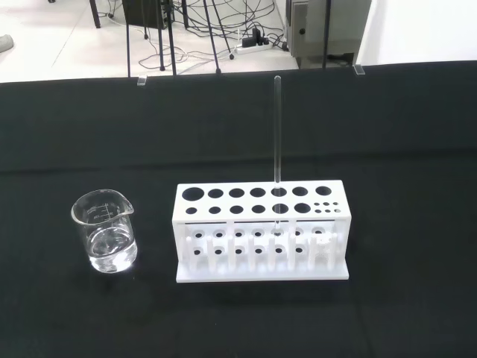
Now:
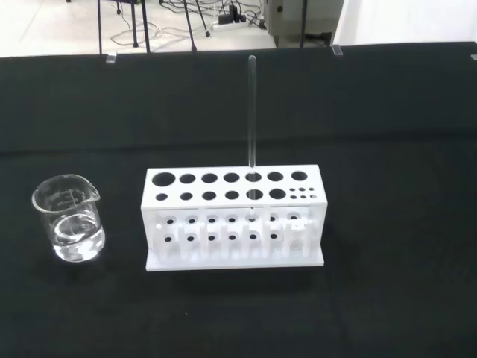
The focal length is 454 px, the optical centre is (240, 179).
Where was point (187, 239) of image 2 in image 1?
[215, 252]
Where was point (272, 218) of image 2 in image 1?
[297, 233]
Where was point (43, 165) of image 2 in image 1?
[79, 181]
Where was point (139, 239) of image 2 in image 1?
[169, 252]
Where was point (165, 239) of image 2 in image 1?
[194, 252]
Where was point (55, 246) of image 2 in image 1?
[91, 257]
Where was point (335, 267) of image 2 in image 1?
[359, 280]
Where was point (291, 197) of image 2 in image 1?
[315, 211]
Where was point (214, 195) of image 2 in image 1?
[241, 208]
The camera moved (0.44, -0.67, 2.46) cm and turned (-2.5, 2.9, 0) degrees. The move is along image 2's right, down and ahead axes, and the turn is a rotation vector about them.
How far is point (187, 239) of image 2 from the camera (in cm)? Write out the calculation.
Match in image 1: (215, 252)
Lens distortion: small
Without the rotation = (215, 252) rotated by (2.5, -2.9, 0) degrees = (192, 232)
Parallax in y = 232 - 239 = -7 px, too small to triangulate
Depth by eye ≈ 59.0 cm
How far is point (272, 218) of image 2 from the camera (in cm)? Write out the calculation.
Match in image 1: (297, 233)
Lens distortion: small
Without the rotation = (297, 233) rotated by (2.5, -2.9, 0) degrees = (274, 213)
Parallax in y = 213 - 218 = -5 px, too small to triangulate
Depth by eye ≈ 60.5 cm
